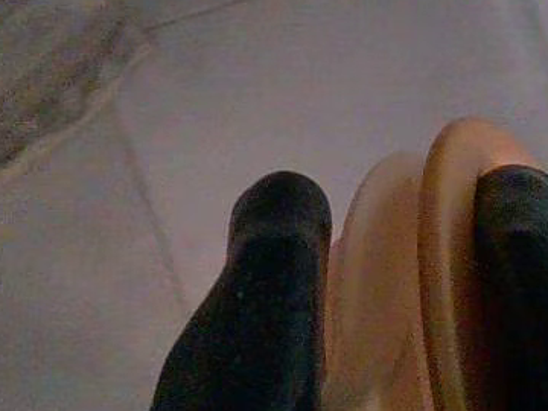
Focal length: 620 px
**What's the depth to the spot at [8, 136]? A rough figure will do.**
Maybe 74 cm.

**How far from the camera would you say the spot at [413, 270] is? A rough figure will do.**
That's 8 cm.

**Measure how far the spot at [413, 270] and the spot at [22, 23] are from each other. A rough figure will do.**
I get 76 cm.

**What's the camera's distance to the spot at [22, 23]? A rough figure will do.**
Looks like 74 cm.

